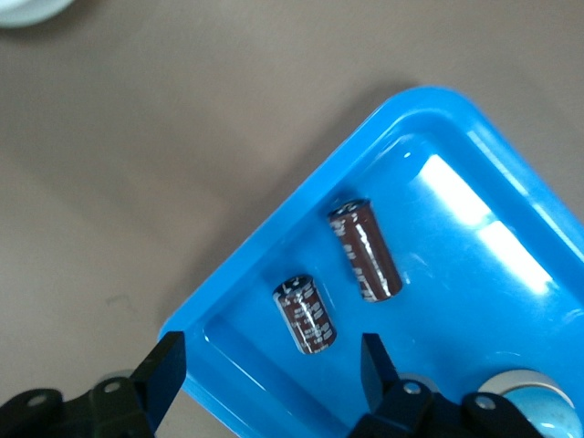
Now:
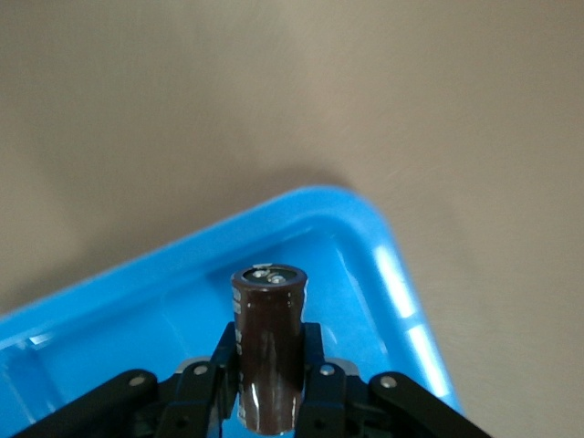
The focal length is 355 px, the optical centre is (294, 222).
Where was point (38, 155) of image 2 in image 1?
[166, 167]
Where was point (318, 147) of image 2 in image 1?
[381, 67]
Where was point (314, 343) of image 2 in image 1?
on the gripper
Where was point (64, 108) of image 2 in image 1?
[170, 122]
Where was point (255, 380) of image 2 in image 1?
moved
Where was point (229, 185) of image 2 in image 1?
[319, 130]
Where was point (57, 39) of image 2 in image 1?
[146, 71]
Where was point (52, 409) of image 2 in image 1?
[247, 354]
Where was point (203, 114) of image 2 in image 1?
[277, 80]
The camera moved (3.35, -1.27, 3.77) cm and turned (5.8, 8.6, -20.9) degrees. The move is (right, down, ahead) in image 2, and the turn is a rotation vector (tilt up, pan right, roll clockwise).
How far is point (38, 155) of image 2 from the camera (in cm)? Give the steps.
Same point in image 1: (166, 167)
Lens distortion: small
Corrected for the turn = (166, 167) rotated by (-5.8, -8.6, 20.9) degrees = (130, 147)
Parallax in x = 130 − 38 = 92 px
Pixels from centre = 130 − 294 = -164 px
Depth = (focal length × move right − pixels from centre × move ahead) / parallax = (355 × 3.35 − (-164) × 3.77) / 92 = (1189.25 − (-618.28)) / 92 = 1807.53 / 92 = 19.6 cm
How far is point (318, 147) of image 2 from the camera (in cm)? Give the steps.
Same point in image 1: (381, 67)
Lens distortion: small
Corrected for the turn = (381, 67) rotated by (-5.8, -8.6, 20.9) degrees = (365, 141)
Parallax in x = 365 − 318 = 47 px
Pixels from centre = 365 − 294 = 71 px
Depth = (focal length × move right − pixels from centre × move ahead) / parallax = (355 × 3.35 − 71 × 3.77) / 47 = (1189.25 − 267.67) / 47 = 921.58 / 47 = 19.6 cm
